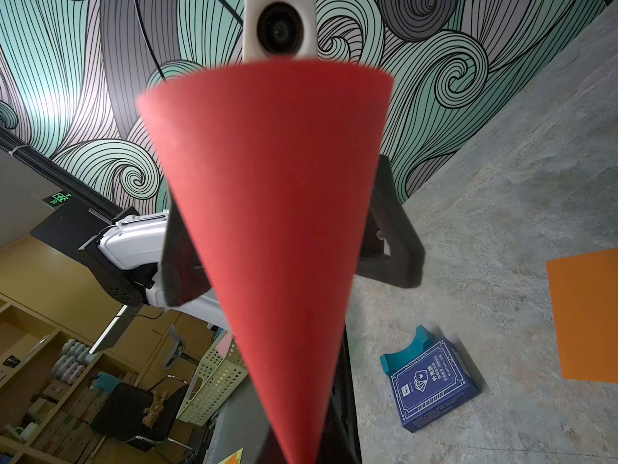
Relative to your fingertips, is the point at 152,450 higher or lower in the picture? lower
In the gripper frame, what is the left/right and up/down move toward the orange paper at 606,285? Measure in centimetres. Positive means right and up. +27.4, -5.9
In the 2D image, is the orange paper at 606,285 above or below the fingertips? above
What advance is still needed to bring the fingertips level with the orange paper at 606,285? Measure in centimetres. 12.7
